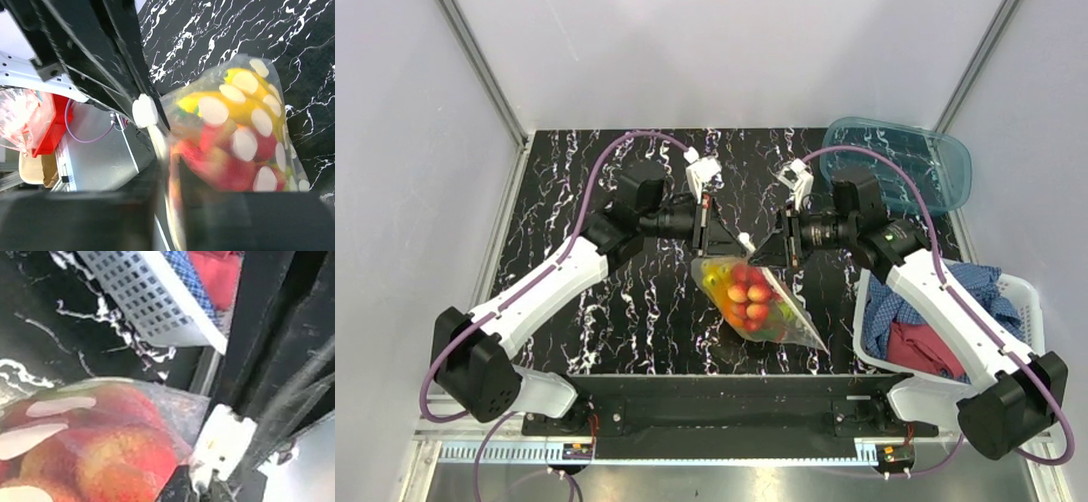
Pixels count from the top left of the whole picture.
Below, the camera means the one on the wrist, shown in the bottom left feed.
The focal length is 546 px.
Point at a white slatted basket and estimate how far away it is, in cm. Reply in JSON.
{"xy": [112, 253], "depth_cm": 43.9}
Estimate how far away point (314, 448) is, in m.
0.67
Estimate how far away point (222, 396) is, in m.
0.16
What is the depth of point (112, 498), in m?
0.18
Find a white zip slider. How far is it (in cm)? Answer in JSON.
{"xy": [222, 444], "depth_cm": 15.1}
